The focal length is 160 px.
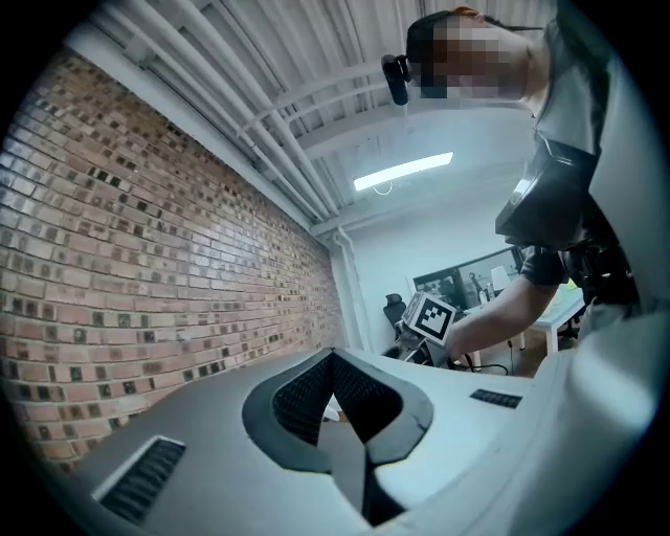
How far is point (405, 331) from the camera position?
0.836 ft

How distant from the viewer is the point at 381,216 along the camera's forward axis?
245.4cm

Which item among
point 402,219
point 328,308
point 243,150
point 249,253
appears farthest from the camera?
point 402,219

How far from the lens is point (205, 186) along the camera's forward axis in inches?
31.35

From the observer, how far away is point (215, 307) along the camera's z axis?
0.71 m

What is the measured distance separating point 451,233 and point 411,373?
3.30 m

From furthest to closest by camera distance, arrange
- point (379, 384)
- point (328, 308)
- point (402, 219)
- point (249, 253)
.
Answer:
1. point (402, 219)
2. point (328, 308)
3. point (249, 253)
4. point (379, 384)

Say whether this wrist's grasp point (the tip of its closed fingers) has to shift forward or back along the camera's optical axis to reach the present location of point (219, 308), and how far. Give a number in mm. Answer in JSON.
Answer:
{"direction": "forward", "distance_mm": 624}

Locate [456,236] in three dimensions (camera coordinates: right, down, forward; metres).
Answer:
(2.276, -0.521, 2.479)

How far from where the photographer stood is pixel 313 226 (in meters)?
2.53

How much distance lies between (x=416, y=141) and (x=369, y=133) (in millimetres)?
960

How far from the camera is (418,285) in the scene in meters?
2.59

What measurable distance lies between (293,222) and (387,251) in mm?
1707

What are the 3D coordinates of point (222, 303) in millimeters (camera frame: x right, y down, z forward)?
(-626, 219, 763)

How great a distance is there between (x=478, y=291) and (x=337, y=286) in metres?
2.69

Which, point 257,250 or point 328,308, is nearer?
point 257,250

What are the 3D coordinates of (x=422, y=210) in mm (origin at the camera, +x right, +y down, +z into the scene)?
(1694, -1025, 2725)

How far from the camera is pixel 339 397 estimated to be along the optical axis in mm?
86

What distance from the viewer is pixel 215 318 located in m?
0.69

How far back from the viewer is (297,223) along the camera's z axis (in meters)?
2.11

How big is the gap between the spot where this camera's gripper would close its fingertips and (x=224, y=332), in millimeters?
907

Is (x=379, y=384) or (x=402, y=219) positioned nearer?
(x=379, y=384)

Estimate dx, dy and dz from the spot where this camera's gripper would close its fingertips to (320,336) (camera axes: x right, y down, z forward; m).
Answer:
(-0.169, 0.815, 1.671)

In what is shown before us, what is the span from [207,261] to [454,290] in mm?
3353

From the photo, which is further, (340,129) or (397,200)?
(397,200)

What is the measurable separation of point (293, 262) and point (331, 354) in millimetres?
1676

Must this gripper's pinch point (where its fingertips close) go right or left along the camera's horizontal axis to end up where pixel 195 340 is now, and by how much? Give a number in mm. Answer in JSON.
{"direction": "left", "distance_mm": 649}
